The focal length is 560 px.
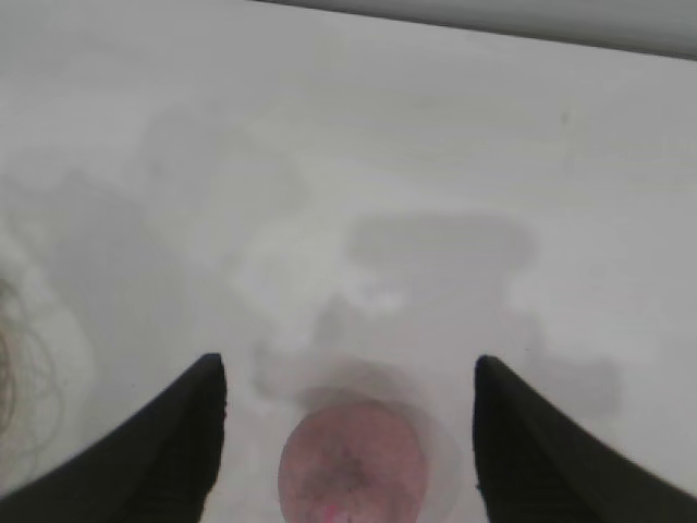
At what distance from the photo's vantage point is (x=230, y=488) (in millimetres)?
267

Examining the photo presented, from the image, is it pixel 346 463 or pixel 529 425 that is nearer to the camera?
pixel 529 425

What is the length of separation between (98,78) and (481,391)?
283 mm

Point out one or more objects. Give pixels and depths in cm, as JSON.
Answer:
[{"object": "peach", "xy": [352, 464], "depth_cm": 22.2}]

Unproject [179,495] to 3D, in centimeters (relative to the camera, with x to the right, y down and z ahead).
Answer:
(-2.9, 4.1, 9.3)

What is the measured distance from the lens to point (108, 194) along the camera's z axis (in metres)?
0.298

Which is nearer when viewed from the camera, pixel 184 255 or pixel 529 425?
pixel 529 425

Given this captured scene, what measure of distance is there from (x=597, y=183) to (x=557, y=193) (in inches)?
0.71

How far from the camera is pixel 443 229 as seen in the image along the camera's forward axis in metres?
0.266

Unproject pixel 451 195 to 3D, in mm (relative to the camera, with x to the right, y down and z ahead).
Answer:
(48, -26, 267)

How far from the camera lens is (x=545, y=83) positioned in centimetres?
26.7

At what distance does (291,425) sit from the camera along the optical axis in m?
0.266

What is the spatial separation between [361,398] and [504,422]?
168 mm

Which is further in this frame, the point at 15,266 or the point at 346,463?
the point at 15,266

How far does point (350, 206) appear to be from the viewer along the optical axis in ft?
0.902

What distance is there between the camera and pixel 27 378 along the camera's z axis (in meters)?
0.292

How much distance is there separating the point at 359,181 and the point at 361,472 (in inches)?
5.24

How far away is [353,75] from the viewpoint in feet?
0.932
